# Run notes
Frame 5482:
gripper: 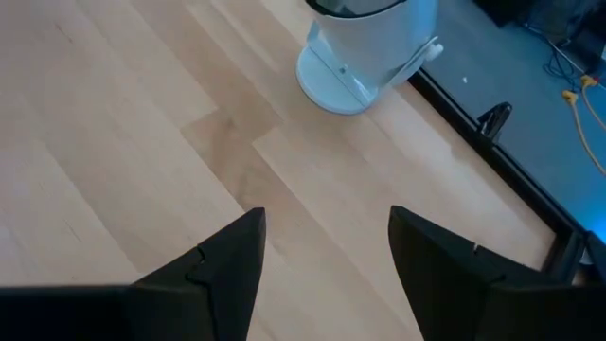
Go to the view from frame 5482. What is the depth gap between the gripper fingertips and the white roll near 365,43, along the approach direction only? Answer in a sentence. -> Counting only the direction the gripper points, the white roll near 365,43 is ahead of the jaw tips by 17 cm.
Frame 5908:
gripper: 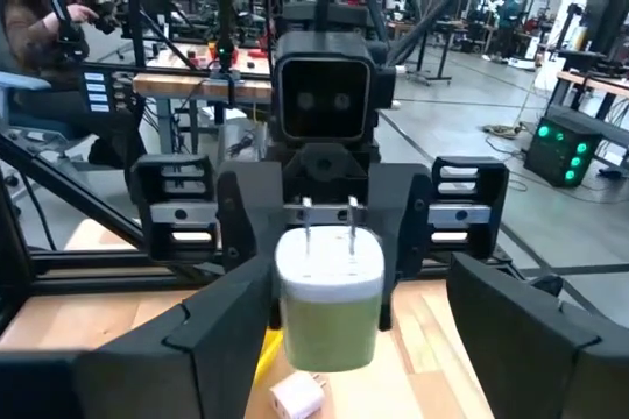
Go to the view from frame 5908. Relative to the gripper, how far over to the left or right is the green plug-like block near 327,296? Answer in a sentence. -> For the fingers to line up with the green plug-like block near 327,296, the hand should shift 1 cm left.
